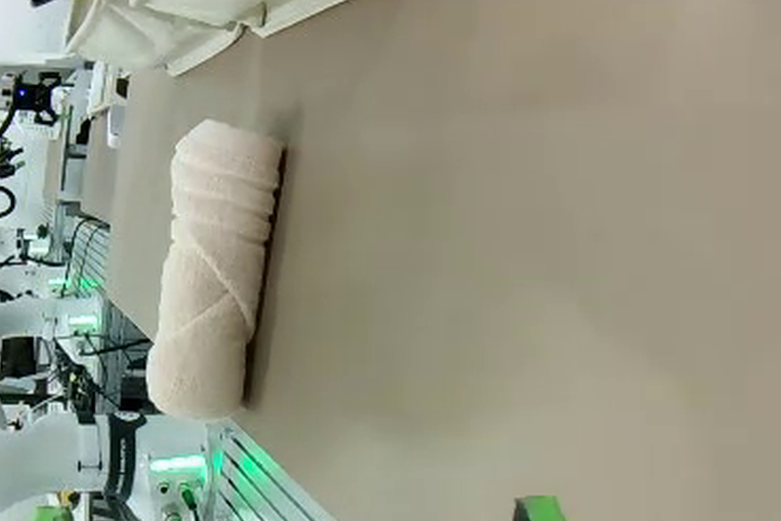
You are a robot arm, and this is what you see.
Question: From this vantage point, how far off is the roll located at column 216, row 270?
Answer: 0.537m

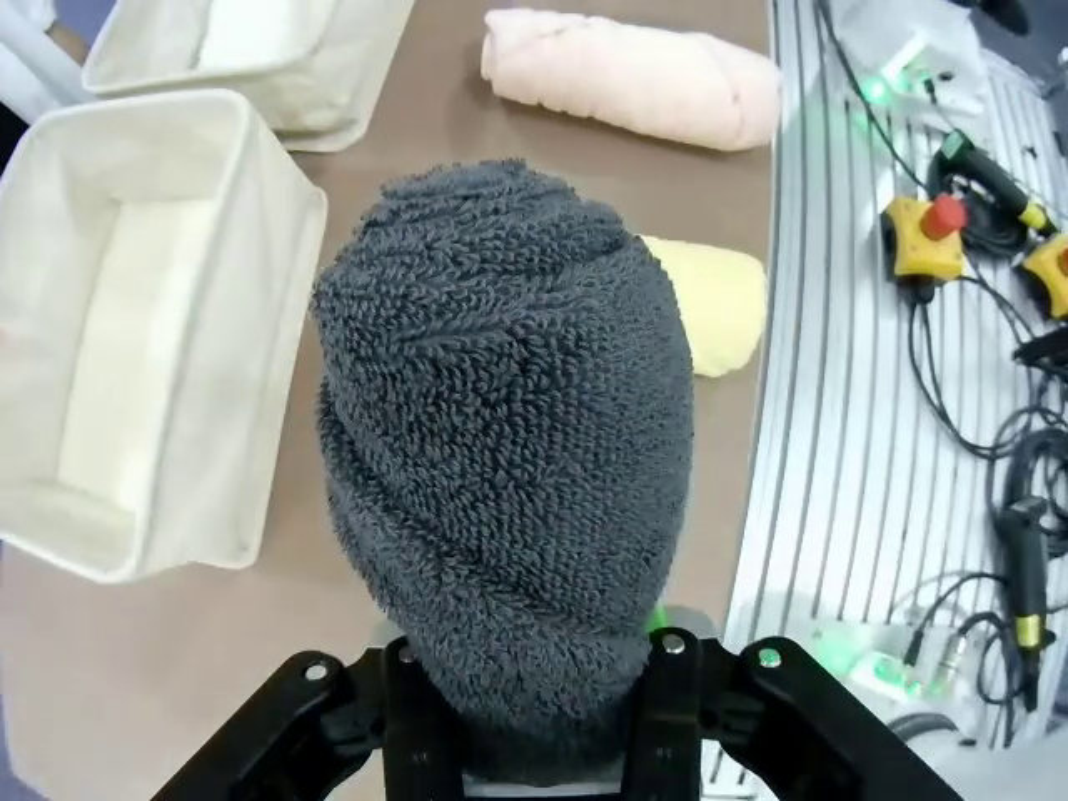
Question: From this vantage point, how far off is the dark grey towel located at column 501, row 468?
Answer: 0.082m

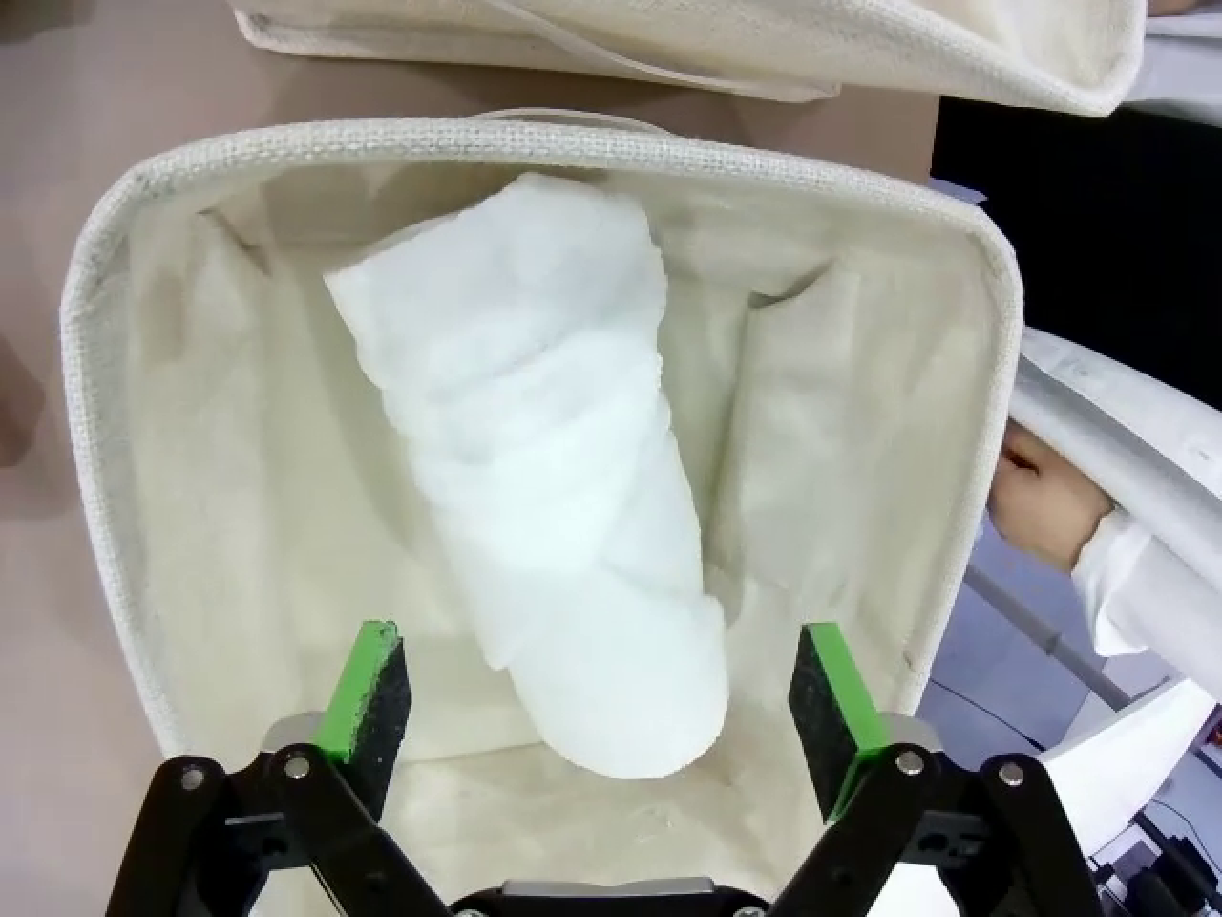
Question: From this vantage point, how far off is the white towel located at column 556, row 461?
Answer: 0.169m

